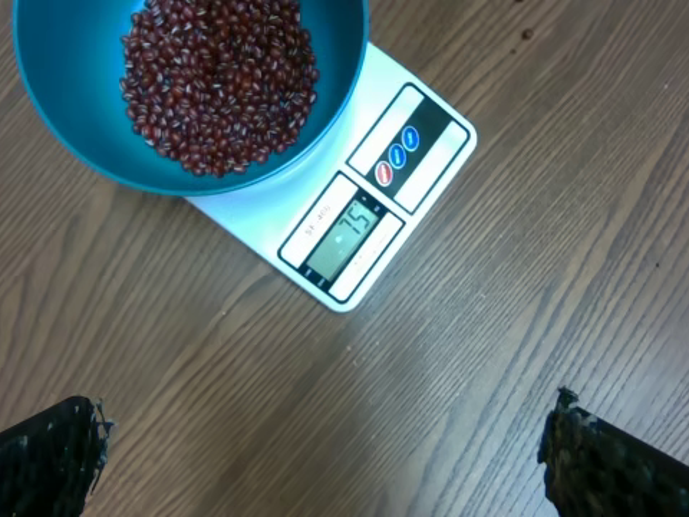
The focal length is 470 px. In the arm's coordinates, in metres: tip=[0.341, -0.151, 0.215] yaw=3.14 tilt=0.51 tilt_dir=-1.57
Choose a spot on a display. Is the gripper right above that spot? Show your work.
Display: at (356, 223)
Going straight down, the gripper lands at: (327, 327)
Gap right in the picture ~ 0.019 m
Gap up in the picture ~ 0.068 m
Picture right, in the arm's axes = (cos(yaw), sin(yaw)) = (cos(3.14), sin(3.14)) = (-1.000, 0.002)
Picture up, in the arm's axes = (-sin(yaw), cos(yaw)) = (-0.002, -1.000)
Move = gap right * picture right + gap up * picture up = 0.019 * (-1.000, 0.002) + 0.068 * (-0.002, -1.000) = (-0.019, -0.068) m
Goal = tip + move = (0.341, -0.151) + (-0.019, -0.068) = (0.322, -0.219) m
Distance to move = sqrt((-0.019)**2 + (-0.068)**2) = 0.071 m
Lined up (within 0.02 m)? 0.071 >= 0.02, so no
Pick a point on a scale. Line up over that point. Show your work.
Scale: at (327, 220)
Going straight down, the gripper lands at: (327, 327)
Gap right in the picture ~ 0.000 m
Gap up in the picture ~ 0.070 m
Picture right, in the arm's axes = (cos(yaw), sin(yaw)) = (cos(3.14), sin(3.14)) = (-1.000, 0.002)
Picture up, in the arm's axes = (-sin(yaw), cos(yaw)) = (-0.002, -1.000)
Move = gap right * picture right + gap up * picture up = 0.000 * (-1.000, 0.002) + 0.070 * (-0.002, -1.000) = (0.000, -0.070) m
Goal = tip + move = (0.341, -0.151) + (0.000, -0.070) = (0.341, -0.221) m
Distance to move = sqrt(0.000**2 + (-0.070)**2) = 0.070 m
Lined up to begin with (within 0.02 m)? 0.070 >= 0.02, so no
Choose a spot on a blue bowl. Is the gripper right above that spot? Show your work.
Blue bowl: at (69, 30)
Going straight down, the gripper lands at: (327, 327)
Gap right in the picture ~ -0.139 m
Gap up in the picture ~ 0.164 m
Picture right, in the arm's axes = (cos(yaw), sin(yaw)) = (cos(3.14), sin(3.14)) = (-1.000, 0.002)
Picture up, in the arm's axes = (-sin(yaw), cos(yaw)) = (-0.002, -1.000)
Move = gap right * picture right + gap up * picture up = -0.139 * (-1.000, 0.002) + 0.164 * (-0.002, -1.000) = (0.139, -0.164) m
Goal = tip + move = (0.341, -0.151) + (0.139, -0.164) = (0.480, -0.315) m
Distance to move = sqrt(0.139**2 + (-0.164)**2) = 0.215 m
Lined up (within 0.02 m)? 0.215 >= 0.02, so no
